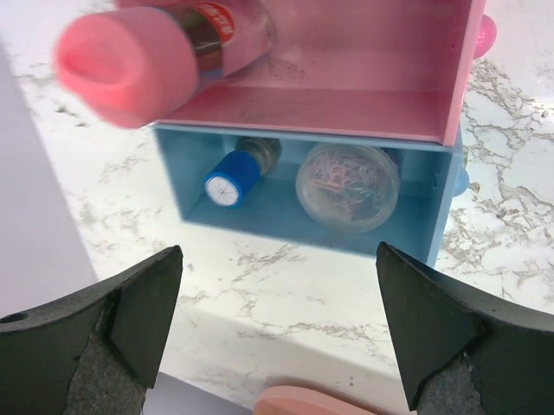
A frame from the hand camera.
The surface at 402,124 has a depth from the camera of 6 inches.
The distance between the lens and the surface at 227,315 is 16 inches.
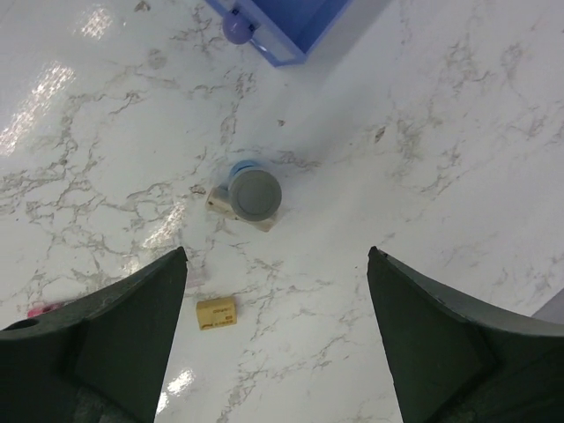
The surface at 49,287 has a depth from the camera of 11 inches.
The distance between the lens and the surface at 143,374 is 4 inches.
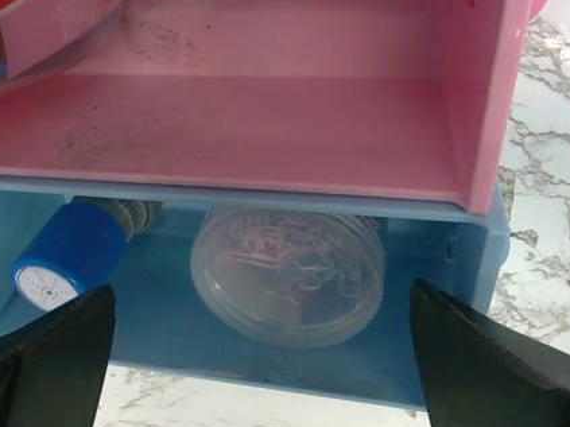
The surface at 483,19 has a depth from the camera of 4 inches.
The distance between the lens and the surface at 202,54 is 7 inches.
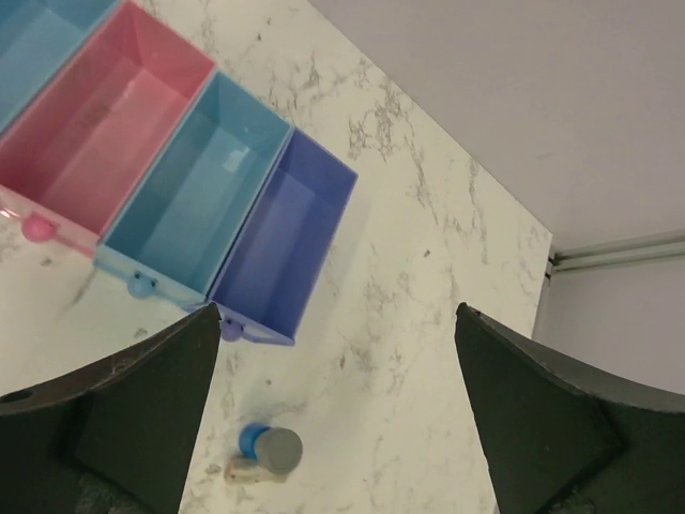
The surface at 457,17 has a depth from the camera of 17 inches.
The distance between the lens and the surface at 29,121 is 10 inches.
